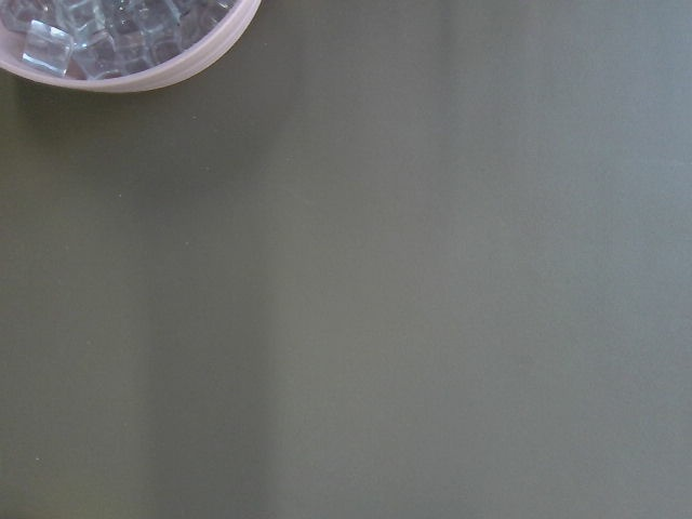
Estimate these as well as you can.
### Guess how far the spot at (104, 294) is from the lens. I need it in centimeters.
About 35.3 cm.

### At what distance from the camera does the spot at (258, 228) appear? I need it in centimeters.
About 34.9 cm.

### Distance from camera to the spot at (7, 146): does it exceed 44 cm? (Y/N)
N.

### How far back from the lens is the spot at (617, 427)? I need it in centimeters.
About 35.2 cm.

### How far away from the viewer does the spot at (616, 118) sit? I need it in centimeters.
About 34.1 cm.

